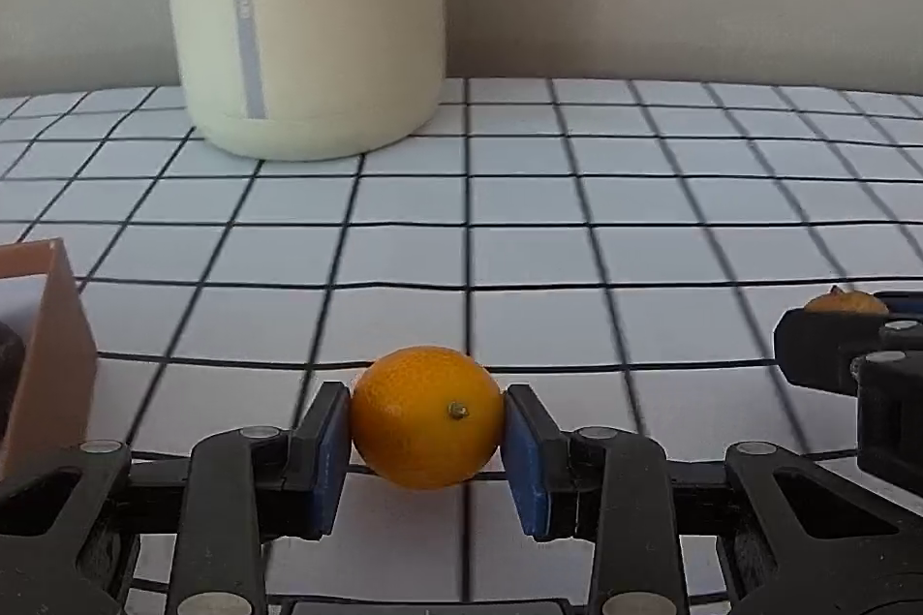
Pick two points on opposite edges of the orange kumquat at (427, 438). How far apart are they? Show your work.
Actual span: about 3.0 cm
Edges: (427, 346), (427, 489)
Span in the image = 489 - 346 = 143 px
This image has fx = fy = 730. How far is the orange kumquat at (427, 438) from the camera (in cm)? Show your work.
Depth = focal length * actual span / span in the image = 730 * 3.0 / 143 = 15.3 cm
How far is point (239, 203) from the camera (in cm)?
30.1
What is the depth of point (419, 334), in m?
0.228
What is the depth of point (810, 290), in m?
0.238
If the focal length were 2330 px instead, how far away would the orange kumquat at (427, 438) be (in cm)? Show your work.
Depth = focal length * actual span / span in the image = 2330 * 3.0 / 143 = 48.9 cm
